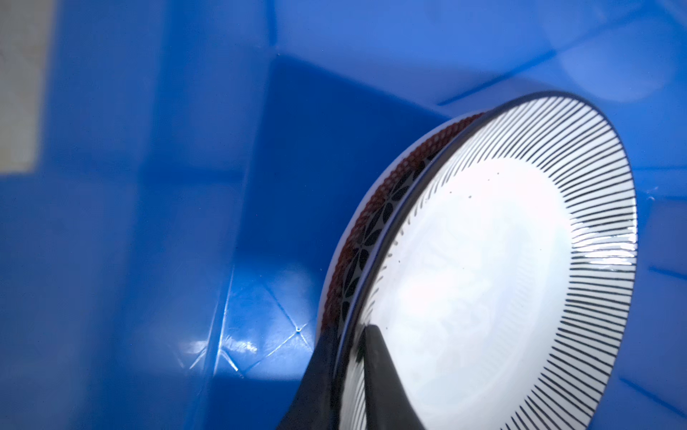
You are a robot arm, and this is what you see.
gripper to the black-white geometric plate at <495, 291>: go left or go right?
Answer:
right
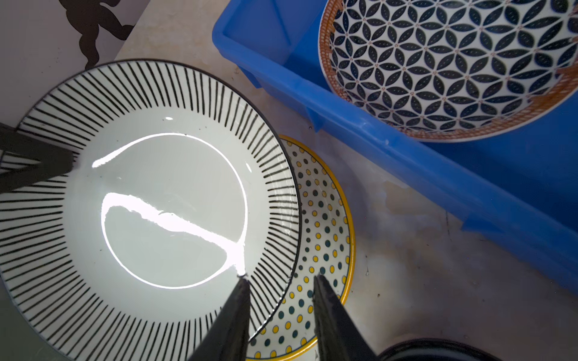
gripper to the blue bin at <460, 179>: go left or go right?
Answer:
right
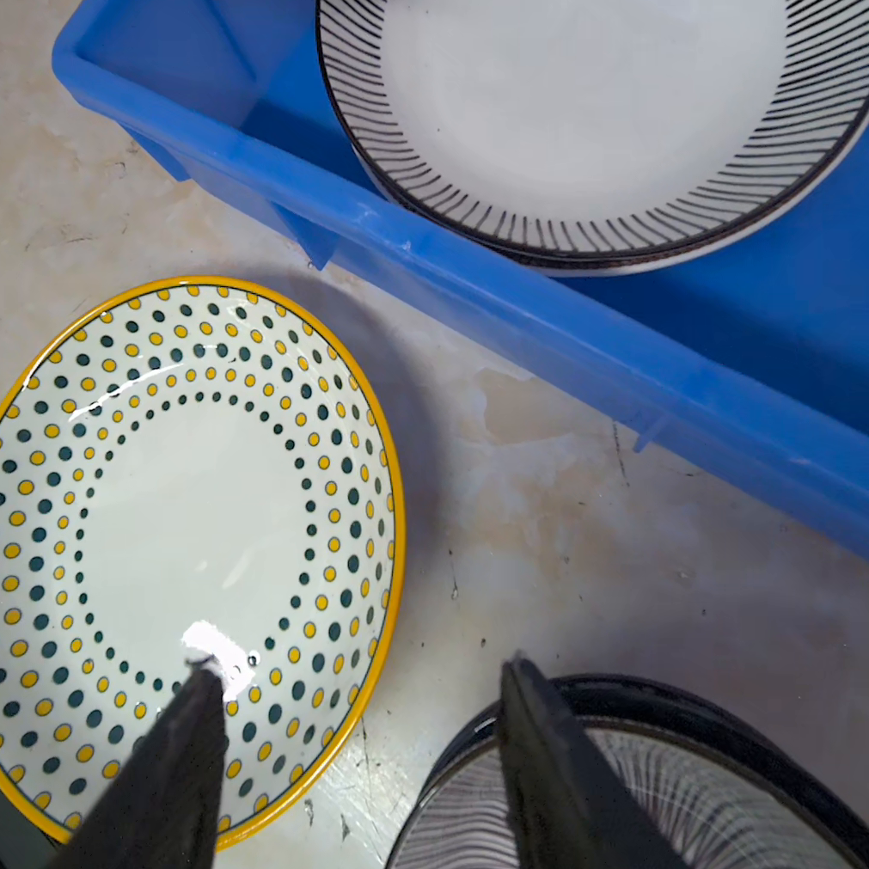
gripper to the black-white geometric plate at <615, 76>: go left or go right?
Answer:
right
